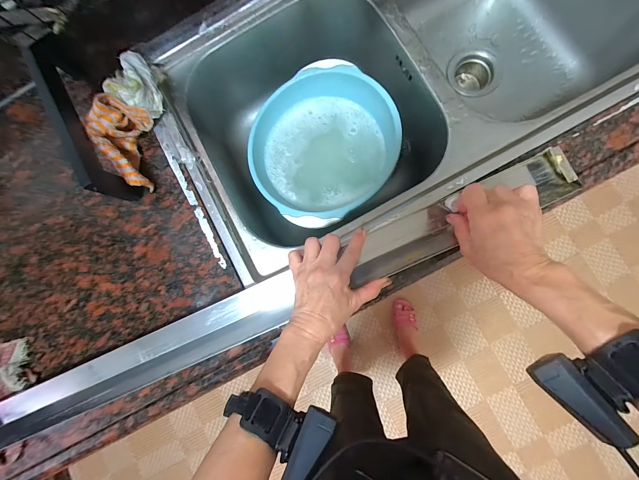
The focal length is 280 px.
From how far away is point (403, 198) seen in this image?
0.394m

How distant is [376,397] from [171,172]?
43.17 inches

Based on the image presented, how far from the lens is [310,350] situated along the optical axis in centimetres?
29.8

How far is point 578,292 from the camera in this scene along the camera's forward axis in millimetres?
237

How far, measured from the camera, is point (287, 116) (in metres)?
0.558

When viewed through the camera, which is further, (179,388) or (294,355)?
(179,388)

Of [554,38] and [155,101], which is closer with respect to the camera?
[155,101]

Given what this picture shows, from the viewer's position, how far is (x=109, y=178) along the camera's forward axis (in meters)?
0.389

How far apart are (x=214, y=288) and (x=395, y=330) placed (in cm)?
91.4

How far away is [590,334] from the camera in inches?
8.71

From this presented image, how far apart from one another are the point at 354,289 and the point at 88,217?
0.420m

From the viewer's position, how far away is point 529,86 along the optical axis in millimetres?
563

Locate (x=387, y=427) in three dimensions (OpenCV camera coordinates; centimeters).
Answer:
(26.7, 73.1, 107.9)

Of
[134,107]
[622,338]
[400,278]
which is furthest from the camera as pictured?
[134,107]

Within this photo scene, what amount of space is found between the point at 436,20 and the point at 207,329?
0.776 metres

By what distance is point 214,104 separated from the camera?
1.752 feet

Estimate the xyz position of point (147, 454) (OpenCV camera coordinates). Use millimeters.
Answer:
(-754, 941, 1211)

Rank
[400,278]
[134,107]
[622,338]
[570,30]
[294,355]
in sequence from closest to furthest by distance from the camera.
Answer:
1. [622,338]
2. [294,355]
3. [400,278]
4. [134,107]
5. [570,30]

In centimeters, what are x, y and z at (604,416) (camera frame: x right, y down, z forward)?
(22.0, 13.6, 21.3)

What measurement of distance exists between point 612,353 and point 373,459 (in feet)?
0.821

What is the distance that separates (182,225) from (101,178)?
0.116 m

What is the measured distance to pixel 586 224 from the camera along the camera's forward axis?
1.110 m
